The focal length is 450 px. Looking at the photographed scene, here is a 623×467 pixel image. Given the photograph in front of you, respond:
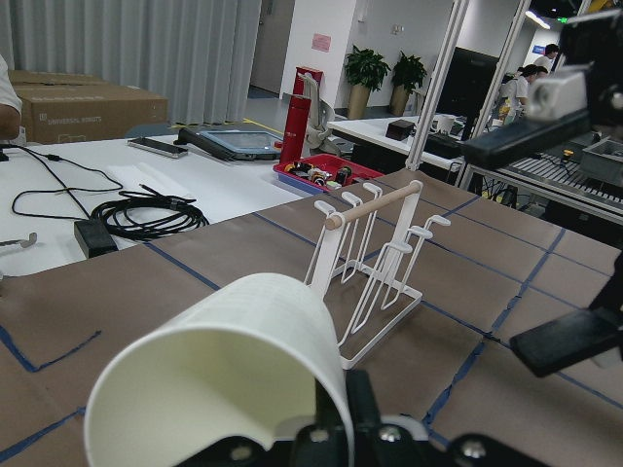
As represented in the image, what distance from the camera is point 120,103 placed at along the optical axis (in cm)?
275.4

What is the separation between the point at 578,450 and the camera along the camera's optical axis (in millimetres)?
493

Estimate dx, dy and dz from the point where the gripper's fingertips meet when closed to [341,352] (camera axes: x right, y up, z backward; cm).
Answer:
(2.0, -9.0, -39.6)

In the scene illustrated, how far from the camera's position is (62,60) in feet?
10.259

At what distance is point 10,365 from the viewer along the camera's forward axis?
0.435 m

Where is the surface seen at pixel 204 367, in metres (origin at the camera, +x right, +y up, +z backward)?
(-0.046, -0.056, -0.187)

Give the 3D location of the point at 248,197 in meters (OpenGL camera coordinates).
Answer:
(-0.168, 0.088, -1.135)

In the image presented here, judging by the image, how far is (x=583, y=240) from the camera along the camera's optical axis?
1.148 m

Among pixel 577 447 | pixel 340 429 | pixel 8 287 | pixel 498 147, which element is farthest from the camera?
pixel 8 287

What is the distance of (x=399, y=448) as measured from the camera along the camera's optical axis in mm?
108

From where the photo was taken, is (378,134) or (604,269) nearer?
(604,269)

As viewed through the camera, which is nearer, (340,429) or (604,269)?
(340,429)

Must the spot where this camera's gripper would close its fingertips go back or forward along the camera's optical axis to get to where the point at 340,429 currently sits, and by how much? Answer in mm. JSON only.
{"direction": "back", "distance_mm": 42}

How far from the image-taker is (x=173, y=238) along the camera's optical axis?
72.2cm

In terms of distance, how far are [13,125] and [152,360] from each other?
145.7 centimetres

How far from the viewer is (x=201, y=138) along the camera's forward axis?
1387 millimetres

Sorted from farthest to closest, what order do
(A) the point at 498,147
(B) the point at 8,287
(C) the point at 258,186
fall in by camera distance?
(C) the point at 258,186 → (B) the point at 8,287 → (A) the point at 498,147

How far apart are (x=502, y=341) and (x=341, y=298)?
244 millimetres

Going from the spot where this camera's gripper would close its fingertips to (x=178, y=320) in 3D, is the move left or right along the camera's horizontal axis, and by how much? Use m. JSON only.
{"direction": "left", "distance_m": 0.055}

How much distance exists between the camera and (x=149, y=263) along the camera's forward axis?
64.7 centimetres

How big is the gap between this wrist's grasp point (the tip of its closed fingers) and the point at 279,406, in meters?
0.044

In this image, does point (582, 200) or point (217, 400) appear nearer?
point (217, 400)

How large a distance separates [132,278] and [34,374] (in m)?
0.189

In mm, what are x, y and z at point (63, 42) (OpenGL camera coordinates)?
(-1733, 1314, -3086)

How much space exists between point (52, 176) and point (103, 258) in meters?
0.500

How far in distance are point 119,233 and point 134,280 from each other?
268 millimetres

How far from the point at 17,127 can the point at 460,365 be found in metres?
1.385
